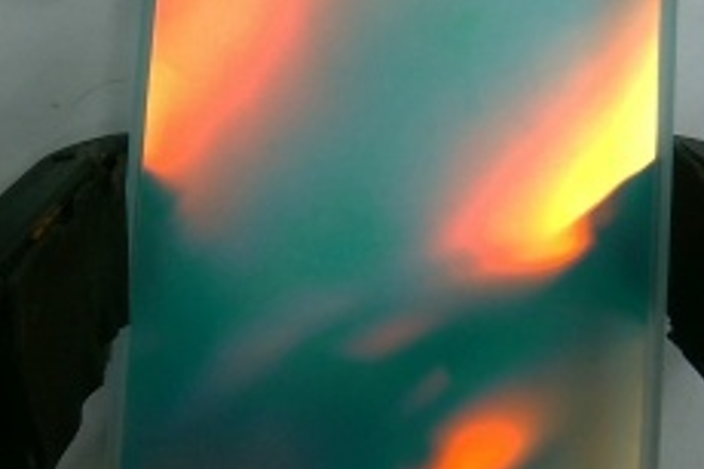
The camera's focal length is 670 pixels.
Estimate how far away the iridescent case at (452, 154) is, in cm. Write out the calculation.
Actual size ≈ 6.6 cm
Opposite edges: (142, 146), (663, 160)
Size in the image = √((663 - 142)² + (160 - 146)²) = 521 px
Distance = focal length · actual size / size in the image = 670 · 6.6 / 521 = 8.5 cm
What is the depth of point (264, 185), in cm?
8.4
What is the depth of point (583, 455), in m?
0.084
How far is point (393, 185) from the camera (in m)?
0.084
